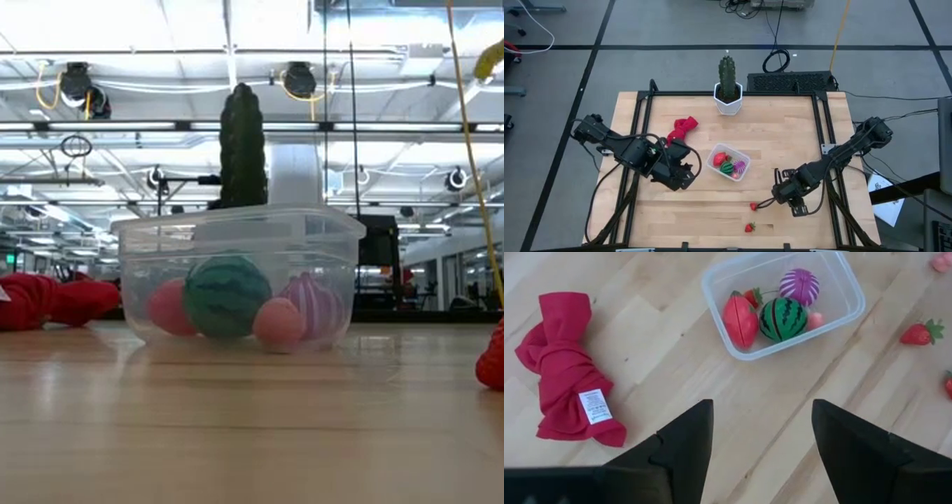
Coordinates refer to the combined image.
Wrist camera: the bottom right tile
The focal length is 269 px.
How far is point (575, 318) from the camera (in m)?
0.33
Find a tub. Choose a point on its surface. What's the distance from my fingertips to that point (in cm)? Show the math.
Where the fingertips would meet: pixel (765, 413), depth ≈ 11.0 cm
Tub: pixel (782, 292), depth ≈ 36.7 cm
Forward = object depth - fingertip depth = 36.7 - 11.0 = 25.7 cm
Right of the fingertips ≈ 4.8 cm
Down from the fingertips ≈ -12.2 cm
Total distance = √(forward² + right² + down²) = √(25.7² + 4.8² + (-12.2)²) = 28.9 cm
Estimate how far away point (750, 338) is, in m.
0.35
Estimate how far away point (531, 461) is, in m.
0.34
